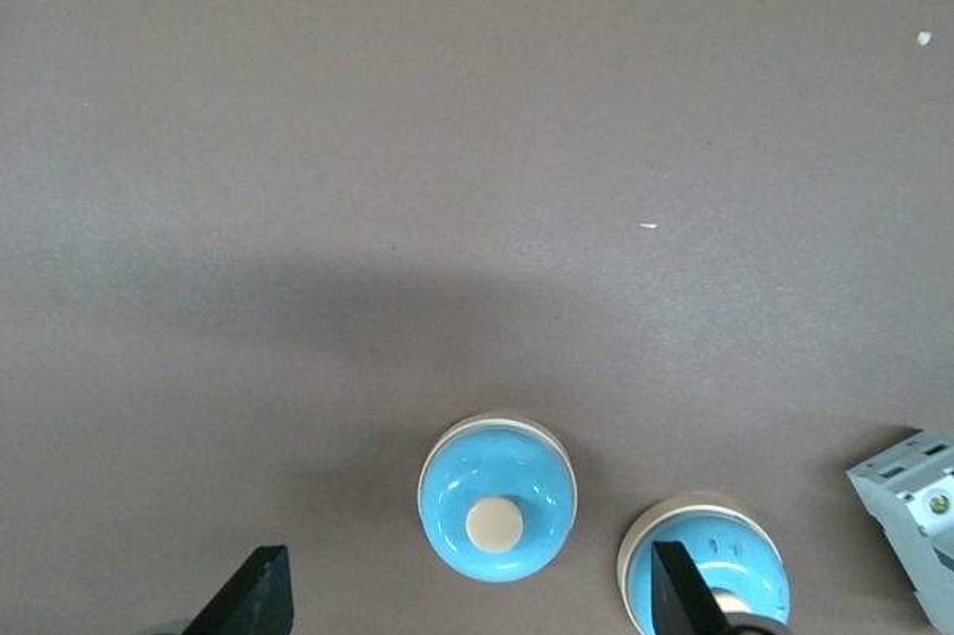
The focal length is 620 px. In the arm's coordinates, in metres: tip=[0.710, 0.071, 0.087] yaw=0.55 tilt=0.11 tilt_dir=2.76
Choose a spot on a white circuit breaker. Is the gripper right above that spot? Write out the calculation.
White circuit breaker: at (938, 491)
Going straight down, the gripper lands at: (488, 500)
Offset right in the picture ~ 0.151 m
Offset up in the picture ~ 0.002 m
Picture right, in the arm's axes = (cos(yaw), sin(yaw)) = (cos(0.55), sin(0.55)) = (0.853, 0.523)
Picture up, in the arm's axes = (-sin(yaw), cos(yaw)) = (-0.523, 0.853)
Move = offset right * picture right + offset up * picture up = 0.151 * (0.853, 0.523) + 0.002 * (-0.523, 0.853) = (0.128, 0.081) m
New position = tip + move = (0.710, 0.071) + (0.128, 0.081) = (0.838, 0.152) m
Length of the move = sqrt(0.128**2 + 0.081**2) = 0.151 m
Lined up (within 0.02 m)? 0.151 >= 0.02, so no
